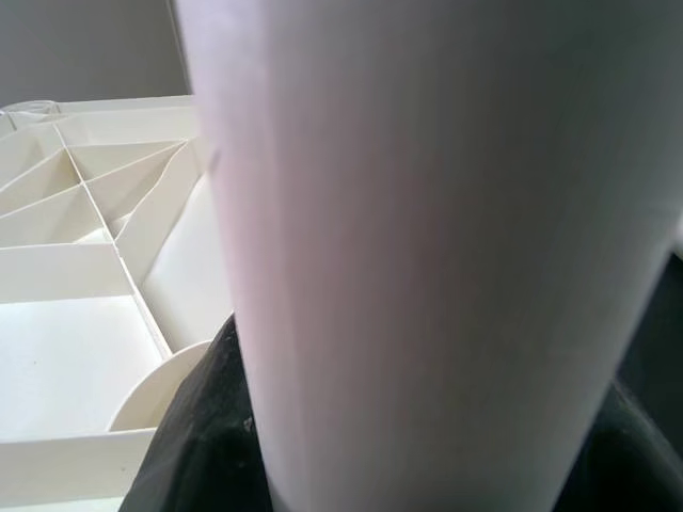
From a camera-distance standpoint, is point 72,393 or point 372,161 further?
point 72,393

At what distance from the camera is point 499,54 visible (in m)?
0.041

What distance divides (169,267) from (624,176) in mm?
263

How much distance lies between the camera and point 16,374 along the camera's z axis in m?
0.200

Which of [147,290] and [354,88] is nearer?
[354,88]

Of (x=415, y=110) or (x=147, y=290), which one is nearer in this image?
(x=415, y=110)

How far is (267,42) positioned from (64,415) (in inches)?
7.48

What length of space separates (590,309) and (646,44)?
0.104 ft

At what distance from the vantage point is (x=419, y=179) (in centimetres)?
4.5

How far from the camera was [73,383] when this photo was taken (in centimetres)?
19.1

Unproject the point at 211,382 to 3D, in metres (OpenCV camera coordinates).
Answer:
(-0.019, 0.019, 0.063)

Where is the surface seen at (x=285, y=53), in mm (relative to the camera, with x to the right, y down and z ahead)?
(-6, -20, 44)

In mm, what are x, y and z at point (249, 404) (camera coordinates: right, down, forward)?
(-13, 22, 62)

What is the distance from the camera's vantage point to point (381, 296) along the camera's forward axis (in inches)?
1.99

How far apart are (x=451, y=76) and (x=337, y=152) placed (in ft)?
0.044

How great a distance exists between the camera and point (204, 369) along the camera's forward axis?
0.215ft

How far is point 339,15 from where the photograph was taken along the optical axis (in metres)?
0.041

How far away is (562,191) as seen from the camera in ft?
0.153

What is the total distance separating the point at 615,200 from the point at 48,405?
215 millimetres

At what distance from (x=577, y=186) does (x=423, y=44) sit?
0.90 inches

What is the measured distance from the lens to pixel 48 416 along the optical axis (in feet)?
0.577
